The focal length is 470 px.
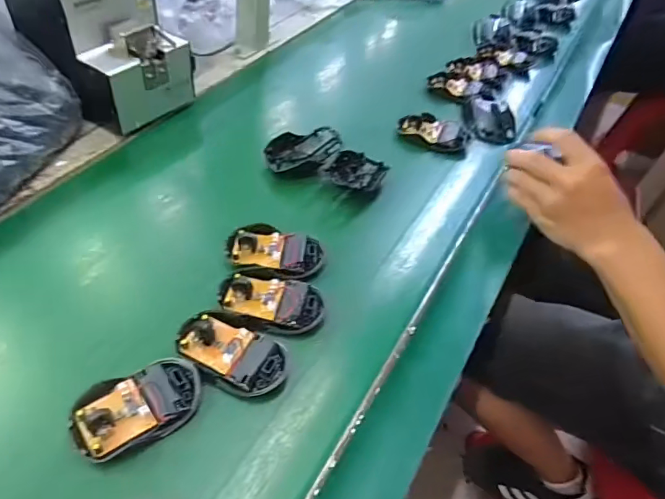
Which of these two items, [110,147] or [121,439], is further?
[110,147]

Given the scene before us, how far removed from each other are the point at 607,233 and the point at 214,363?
1.268ft

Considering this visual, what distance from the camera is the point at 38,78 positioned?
1.676ft

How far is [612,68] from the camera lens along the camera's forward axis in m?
2.251

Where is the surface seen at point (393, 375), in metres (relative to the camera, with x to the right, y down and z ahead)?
(0.049, 0.105, 0.390)

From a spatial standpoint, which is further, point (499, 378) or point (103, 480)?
point (499, 378)

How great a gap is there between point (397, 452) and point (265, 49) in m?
0.680

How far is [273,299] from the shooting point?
41.8 cm

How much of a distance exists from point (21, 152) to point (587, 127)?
235.0cm

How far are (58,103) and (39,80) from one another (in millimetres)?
31

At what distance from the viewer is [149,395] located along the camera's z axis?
0.332m

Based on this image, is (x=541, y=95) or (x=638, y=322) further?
(x=541, y=95)

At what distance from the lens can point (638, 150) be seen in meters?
2.153

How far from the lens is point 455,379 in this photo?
1.277ft

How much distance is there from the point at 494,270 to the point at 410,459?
8.86 inches

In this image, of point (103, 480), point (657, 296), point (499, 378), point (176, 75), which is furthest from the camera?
point (499, 378)

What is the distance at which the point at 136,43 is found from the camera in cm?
55.7

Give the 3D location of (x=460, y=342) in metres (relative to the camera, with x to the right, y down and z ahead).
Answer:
(0.109, 0.082, 0.419)

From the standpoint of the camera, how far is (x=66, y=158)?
1.744 feet

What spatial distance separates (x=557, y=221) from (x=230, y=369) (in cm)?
36.8

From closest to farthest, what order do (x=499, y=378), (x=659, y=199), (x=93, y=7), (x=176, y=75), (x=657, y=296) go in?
(x=657, y=296) < (x=93, y=7) < (x=176, y=75) < (x=499, y=378) < (x=659, y=199)

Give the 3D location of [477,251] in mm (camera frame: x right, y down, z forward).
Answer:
(148, 4, 518)

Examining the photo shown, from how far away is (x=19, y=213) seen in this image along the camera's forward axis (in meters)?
0.474
